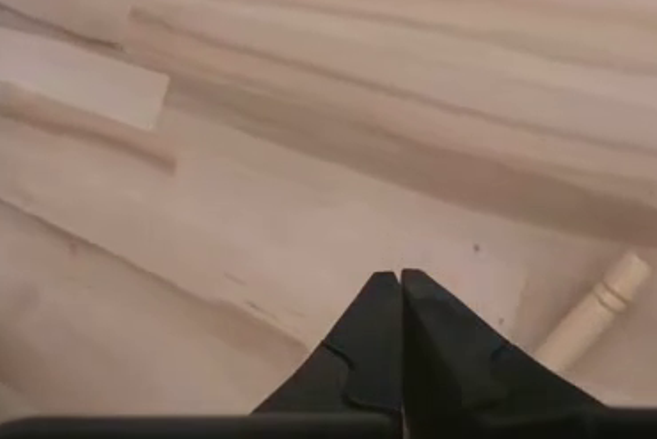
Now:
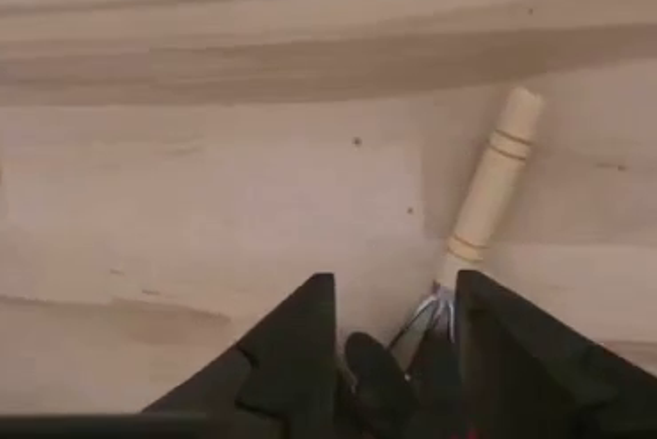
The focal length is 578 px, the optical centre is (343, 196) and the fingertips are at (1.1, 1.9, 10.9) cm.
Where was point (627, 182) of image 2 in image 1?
out of view
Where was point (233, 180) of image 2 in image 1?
[358, 240]
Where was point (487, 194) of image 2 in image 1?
[577, 332]
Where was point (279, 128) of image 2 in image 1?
[412, 213]
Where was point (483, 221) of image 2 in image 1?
[567, 352]
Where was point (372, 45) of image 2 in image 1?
[514, 175]
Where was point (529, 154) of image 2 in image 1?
[622, 311]
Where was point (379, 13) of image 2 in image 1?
[529, 152]
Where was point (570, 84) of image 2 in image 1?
out of view
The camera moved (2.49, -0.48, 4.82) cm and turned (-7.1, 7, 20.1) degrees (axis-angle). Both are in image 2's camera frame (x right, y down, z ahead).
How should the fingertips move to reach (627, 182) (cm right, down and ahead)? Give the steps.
Match in image 1: out of view, so can't triangulate
Estimated depth ≈ 24.1 cm
Right of the camera ≈ 12.0 cm
Down from the camera ≈ -0.6 cm
Offset = (right, down, depth) - fingertips = (12.0, -0.6, 24.1) - (1.1, 1.9, 10.9) = (10.9, -2.5, 13.2) cm
Between the fingers? no
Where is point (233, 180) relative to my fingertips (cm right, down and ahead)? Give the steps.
Match in image 1: (358, 240)
Lens distortion: small
Corrected for the turn = (358, 240) rotated by (7.1, -7, -20.1) degrees = (290, 174)
Disparity in x = 290 - 233 = 57 px
Pixels from centre = 290 - 343 = -53 px
Depth = (focal length * move right - pixels from centre * move ahead) / disparity = (578 * 2.49 - (-53) * 4.82) / 57 = (1439.22 - (-255.46)) / 57 = 1694.68 / 57 = 29.7 cm
Right of the camera = (x - centre x) * depth / focal length = (233 - 343) * 29.7 / 578 = -5.7 cm
Down from the camera = (y - centre y) * depth / focal length = (180 - 196) * 29.7 / 578 = -0.8 cm
Offset = (right, down, depth) - fingertips = (-5.7, -0.8, 29.7) - (1.1, 1.9, 10.9) = (-6.8, -2.7, 18.8) cm
Between the fingers? no
